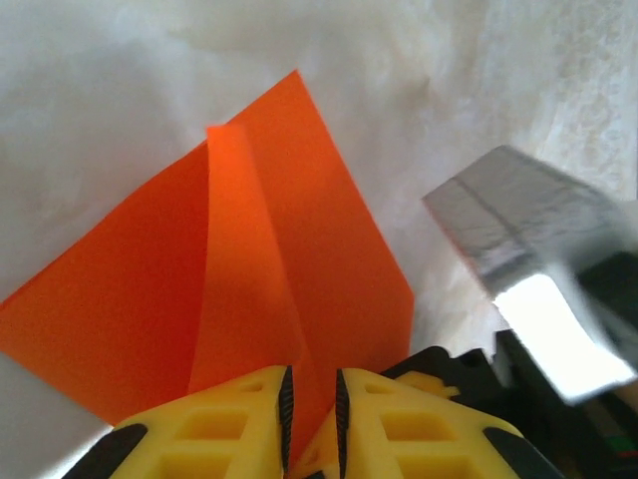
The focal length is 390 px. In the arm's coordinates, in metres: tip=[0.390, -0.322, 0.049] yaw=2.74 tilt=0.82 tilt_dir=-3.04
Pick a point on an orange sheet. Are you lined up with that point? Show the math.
Orange sheet: at (246, 261)
Going straight down, the gripper lands at: (253, 356)
Gap right in the image ≈ -0.002 m
Gap up in the image ≈ 0.027 m
Image right, in the arm's axes = (cos(yaw), sin(yaw)) = (cos(2.74), sin(2.74)) = (-0.920, 0.391)
Image up, in the arm's axes = (-sin(yaw), cos(yaw)) = (-0.391, -0.920)
Move = gap right × image right + gap up × image up = -0.002 × (-0.920, 0.391) + 0.027 × (-0.391, -0.920) = (-0.009, -0.026) m
Goal = tip + move = (0.390, -0.322) + (-0.009, -0.026) = (0.381, -0.348) m
Length of the move = √((-0.009)² + (-0.026)²) = 0.028 m
Lined up (within 0.02 m)? 0.028 ≥ 0.02, so no
